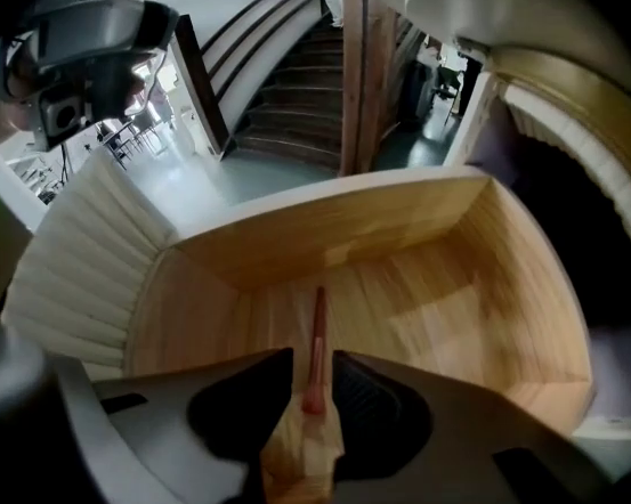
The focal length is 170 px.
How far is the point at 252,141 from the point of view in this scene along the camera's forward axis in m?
1.19

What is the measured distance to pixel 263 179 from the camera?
3.747 ft

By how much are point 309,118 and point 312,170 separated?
0.38 metres

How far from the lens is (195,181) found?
1244mm

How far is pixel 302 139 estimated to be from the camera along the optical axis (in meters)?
1.07

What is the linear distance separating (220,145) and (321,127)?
0.90 metres

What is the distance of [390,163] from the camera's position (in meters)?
1.23

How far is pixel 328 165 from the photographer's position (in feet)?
3.44

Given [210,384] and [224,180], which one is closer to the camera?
[210,384]

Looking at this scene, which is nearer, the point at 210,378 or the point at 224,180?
the point at 210,378

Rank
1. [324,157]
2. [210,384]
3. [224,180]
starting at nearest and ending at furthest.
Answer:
[210,384]
[324,157]
[224,180]

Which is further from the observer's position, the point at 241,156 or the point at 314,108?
the point at 241,156

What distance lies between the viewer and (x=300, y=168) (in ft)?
3.80

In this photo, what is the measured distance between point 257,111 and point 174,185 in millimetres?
981

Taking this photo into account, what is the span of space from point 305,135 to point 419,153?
1.02 metres

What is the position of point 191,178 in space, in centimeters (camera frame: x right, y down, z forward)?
(-109.1, -66.7, 127.6)

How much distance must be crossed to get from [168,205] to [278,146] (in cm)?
102.4

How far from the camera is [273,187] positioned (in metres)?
1.10

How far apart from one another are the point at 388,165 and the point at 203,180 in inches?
58.43

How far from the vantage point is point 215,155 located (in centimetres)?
135.7

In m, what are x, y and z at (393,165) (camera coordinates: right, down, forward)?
(0.603, -0.683, 1.218)

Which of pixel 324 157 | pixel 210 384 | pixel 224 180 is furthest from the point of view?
pixel 224 180

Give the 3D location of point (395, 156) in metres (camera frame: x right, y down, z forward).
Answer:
(0.660, -0.804, 1.274)
